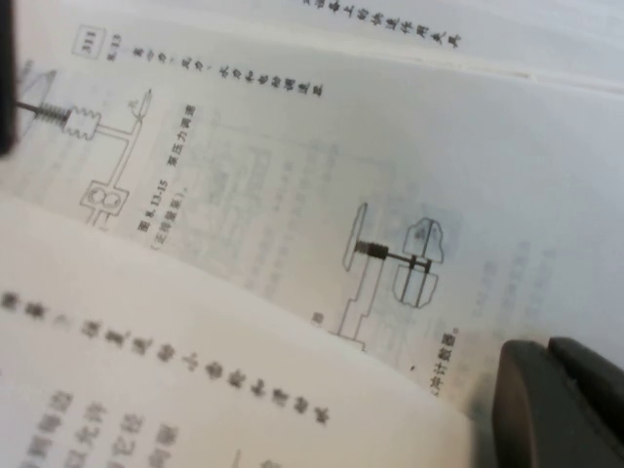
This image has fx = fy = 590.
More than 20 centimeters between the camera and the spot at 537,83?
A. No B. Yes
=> A
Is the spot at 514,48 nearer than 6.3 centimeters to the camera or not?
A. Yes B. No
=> B
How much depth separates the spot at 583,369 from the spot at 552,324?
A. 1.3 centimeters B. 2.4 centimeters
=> B
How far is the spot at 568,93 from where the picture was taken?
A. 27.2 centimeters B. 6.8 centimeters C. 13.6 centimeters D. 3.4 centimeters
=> C
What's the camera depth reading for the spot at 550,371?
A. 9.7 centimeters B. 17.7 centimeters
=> A
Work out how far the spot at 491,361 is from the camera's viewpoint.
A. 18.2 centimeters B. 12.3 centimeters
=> B
